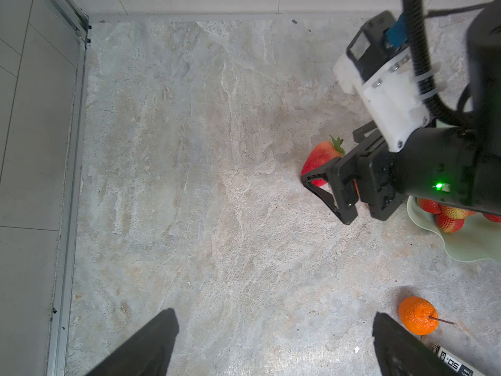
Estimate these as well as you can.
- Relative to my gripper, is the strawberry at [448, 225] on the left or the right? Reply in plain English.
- For the strawberry at [448, 225], it's right.
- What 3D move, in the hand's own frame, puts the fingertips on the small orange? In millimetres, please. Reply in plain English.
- Move 202 millimetres right, 203 millimetres down and 141 millimetres forward.
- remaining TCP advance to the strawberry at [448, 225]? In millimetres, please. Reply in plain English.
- I'd say 223 millimetres.
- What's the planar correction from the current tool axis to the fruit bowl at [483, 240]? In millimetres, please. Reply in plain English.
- Aligning the claw with the fruit bowl at [483, 240] in gripper coordinates takes 339 millimetres right and 138 millimetres down.
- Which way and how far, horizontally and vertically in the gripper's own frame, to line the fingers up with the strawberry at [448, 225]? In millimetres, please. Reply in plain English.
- To line the gripper up with the strawberry at [448, 225] in its own frame, it should move 280 millimetres right and 116 millimetres down.
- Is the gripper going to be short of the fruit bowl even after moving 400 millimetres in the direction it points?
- no
